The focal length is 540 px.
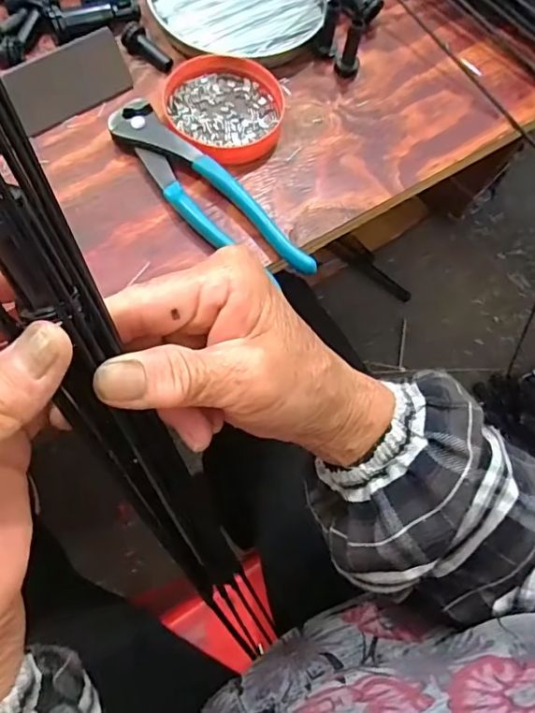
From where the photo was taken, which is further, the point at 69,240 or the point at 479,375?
the point at 479,375

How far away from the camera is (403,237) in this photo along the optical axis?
51.50 inches

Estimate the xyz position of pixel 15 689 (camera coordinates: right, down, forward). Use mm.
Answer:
(-89, 117, 189)

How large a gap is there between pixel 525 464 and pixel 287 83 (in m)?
0.308

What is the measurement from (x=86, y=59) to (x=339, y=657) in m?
0.422

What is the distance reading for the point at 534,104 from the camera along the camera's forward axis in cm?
41.5

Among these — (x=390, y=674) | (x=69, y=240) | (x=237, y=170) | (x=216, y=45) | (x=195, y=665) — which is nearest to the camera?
(x=69, y=240)

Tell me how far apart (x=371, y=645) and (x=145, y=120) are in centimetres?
36.4

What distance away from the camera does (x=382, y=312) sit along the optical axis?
1.240 metres

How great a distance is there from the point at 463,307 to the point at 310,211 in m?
1.015

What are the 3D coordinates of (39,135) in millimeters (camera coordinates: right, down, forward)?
(-152, -148, 359)

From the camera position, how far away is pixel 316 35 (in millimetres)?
400

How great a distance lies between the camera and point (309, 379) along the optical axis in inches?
8.71

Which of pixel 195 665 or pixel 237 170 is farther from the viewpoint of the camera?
pixel 195 665

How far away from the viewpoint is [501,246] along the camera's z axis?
53.92 inches

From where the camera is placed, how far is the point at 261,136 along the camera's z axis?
0.370 metres

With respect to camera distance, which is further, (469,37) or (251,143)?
(469,37)

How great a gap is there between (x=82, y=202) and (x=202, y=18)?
18.9 centimetres

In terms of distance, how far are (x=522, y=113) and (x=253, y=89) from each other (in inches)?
8.10

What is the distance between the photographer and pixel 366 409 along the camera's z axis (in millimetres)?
250

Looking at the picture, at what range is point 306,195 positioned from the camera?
36.2 centimetres

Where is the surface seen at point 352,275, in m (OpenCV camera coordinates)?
(0.199, -0.190, 1.262)

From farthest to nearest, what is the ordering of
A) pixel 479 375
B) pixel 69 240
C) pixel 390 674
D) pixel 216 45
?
1. pixel 479 375
2. pixel 216 45
3. pixel 390 674
4. pixel 69 240
